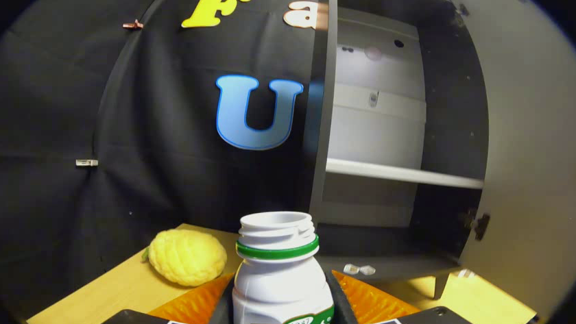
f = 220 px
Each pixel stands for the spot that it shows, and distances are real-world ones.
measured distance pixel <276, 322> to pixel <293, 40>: 38.9 in
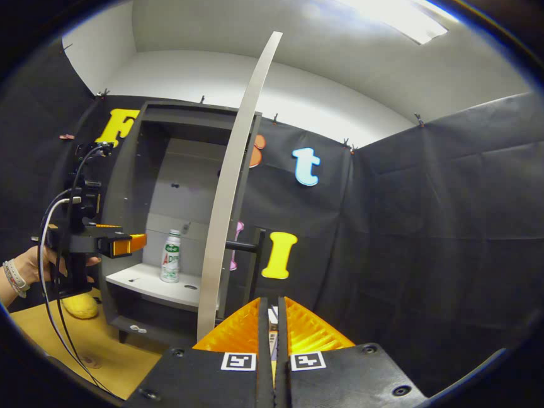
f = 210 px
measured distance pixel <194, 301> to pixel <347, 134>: 67.3 in
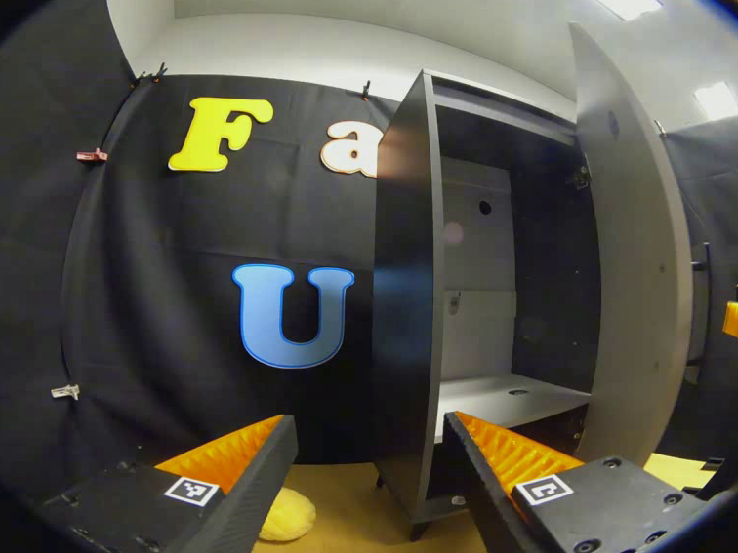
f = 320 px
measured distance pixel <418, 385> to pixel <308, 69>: 49.7 in
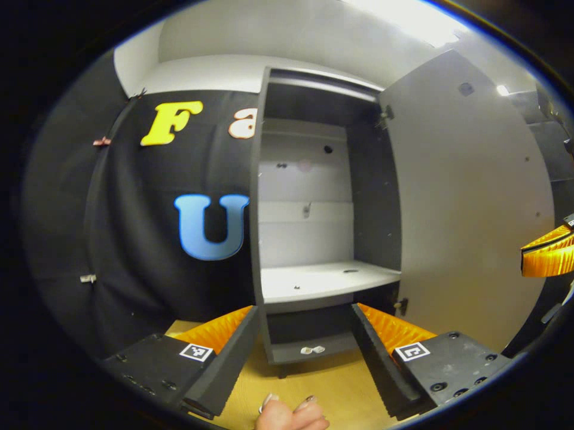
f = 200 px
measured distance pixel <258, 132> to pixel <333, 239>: 19.5 in
